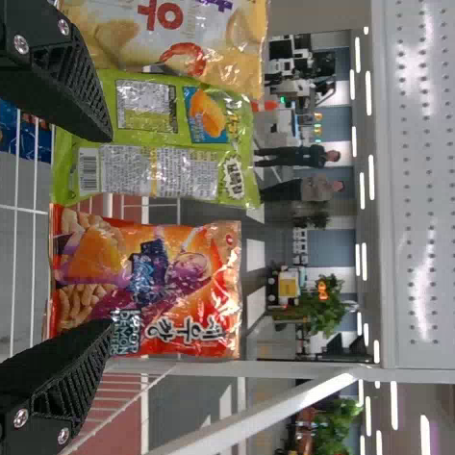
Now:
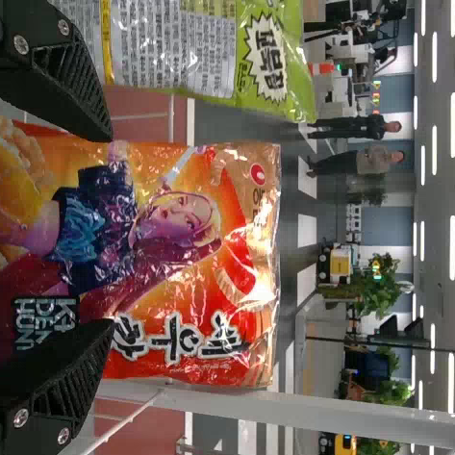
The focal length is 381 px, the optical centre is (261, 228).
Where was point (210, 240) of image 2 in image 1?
[205, 277]
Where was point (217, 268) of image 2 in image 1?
[209, 292]
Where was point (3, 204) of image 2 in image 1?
[104, 263]
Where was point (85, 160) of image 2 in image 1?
[143, 238]
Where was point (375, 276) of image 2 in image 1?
[321, 296]
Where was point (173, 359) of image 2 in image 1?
[188, 341]
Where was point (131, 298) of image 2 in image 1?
[167, 309]
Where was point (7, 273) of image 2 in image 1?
[106, 298]
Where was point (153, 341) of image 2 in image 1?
[178, 332]
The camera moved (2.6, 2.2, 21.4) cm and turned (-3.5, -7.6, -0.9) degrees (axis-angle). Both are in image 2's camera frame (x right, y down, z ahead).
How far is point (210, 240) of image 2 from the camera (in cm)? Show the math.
In image 1: (205, 277)
Lens distortion: small
Without the rotation = (205, 277) rotated by (3.5, 7.6, 0.9) degrees = (256, 253)
Disparity in x = 256 - 210 = 46 px
Pixels from centre = 256 - 261 = -5 px
Depth = (focal length * move right - pixels from centre * move ahead) / disparity = (381 * 2.6 - (-5) * 21.4) / 46 = (990.6 - (-107)) / 46 = 1097.6 / 46 = 23.9 cm
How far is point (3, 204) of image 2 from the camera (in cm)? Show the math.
In image 1: (104, 263)
Lens distortion: small
Without the rotation = (104, 263) rotated by (3.5, 7.6, 0.9) degrees = (160, 237)
Disparity in x = 160 - 3 = 157 px
Pixels from centre = 160 - 261 = -101 px
Depth = (focal length * move right - pixels from centre * move ahead) / disparity = (381 * 2.6 - (-101) * 21.4) / 157 = (990.6 - (-2161.4)) / 157 = 3152 / 157 = 20.1 cm
